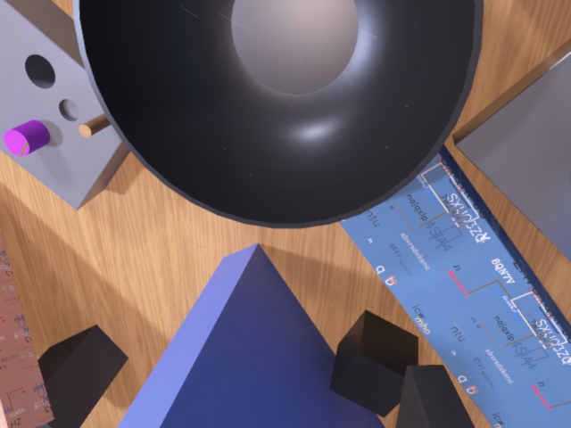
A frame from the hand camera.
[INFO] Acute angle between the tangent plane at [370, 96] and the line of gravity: 51 degrees
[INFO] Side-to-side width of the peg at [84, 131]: 0.3 inches
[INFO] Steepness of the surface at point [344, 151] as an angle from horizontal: 49 degrees
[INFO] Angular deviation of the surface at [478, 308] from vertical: 81 degrees
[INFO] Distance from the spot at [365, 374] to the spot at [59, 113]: 9.8 inches
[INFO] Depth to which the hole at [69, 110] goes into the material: 0.2 inches
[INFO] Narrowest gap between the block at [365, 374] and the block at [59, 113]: 7.7 inches
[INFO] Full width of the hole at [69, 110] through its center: 0.5 inches
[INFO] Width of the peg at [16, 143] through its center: 0.6 inches
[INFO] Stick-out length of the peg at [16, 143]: 0.7 inches
